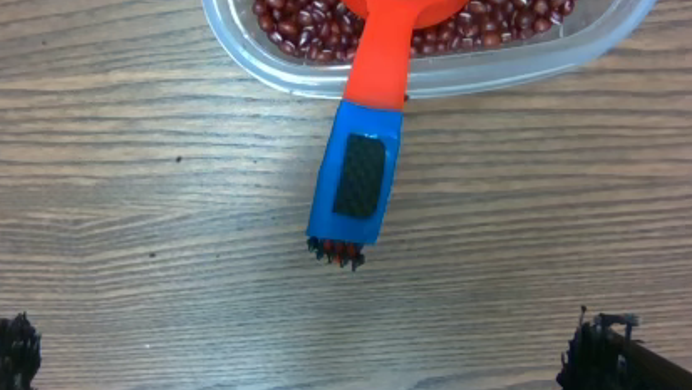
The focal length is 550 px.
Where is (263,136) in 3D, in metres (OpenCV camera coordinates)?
(-0.040, -0.029, 0.263)

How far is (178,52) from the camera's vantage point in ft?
0.835

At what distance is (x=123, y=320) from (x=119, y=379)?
1.28 inches

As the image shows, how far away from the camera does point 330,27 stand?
0.721 ft

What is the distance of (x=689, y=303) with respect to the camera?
0.280 m

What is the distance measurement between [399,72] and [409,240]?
11.2 cm

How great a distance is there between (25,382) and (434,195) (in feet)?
0.672

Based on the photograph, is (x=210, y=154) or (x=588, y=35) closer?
(x=588, y=35)

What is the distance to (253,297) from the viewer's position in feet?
0.911

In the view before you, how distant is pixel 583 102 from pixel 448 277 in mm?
105

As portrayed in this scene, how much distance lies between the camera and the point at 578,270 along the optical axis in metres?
0.276

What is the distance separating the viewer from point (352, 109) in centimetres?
17.8

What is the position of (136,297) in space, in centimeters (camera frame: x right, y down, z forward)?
(-10.8, 5.2, 27.7)

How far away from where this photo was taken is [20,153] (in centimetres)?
26.2

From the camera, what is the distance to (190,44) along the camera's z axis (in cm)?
25.4

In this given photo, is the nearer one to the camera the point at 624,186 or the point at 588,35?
the point at 588,35

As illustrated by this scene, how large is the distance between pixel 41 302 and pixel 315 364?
5.77 inches

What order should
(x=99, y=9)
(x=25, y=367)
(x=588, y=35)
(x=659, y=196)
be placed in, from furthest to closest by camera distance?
(x=659, y=196) → (x=99, y=9) → (x=588, y=35) → (x=25, y=367)

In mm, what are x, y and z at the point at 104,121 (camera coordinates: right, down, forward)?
(-120, -37, 260)

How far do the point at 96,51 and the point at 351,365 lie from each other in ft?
0.665

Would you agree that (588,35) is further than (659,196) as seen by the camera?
No

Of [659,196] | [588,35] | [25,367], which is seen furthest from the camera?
[659,196]

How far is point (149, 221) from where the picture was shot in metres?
0.270
